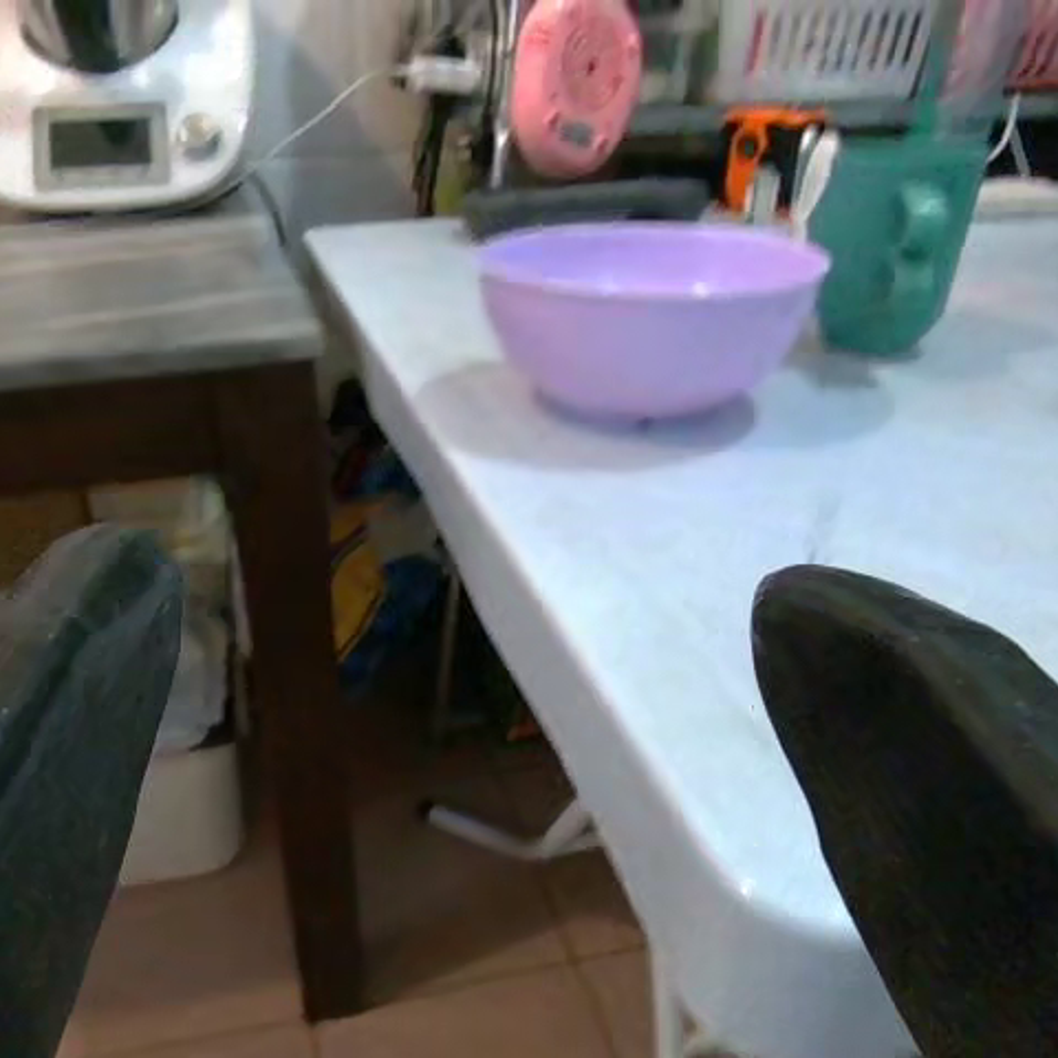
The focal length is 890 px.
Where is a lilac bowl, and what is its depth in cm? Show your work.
Location: (633, 320)
Endpoints: (492, 320), (805, 320)
Size in pixels = 805 - 492 = 313 px
Actual size ≈ 12.0 cm
Depth = focal length · actual size / size in pixels = 890 · 12.0 / 313 = 34.1 cm
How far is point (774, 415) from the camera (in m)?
0.38
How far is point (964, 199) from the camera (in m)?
0.39
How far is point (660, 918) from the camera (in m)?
0.20
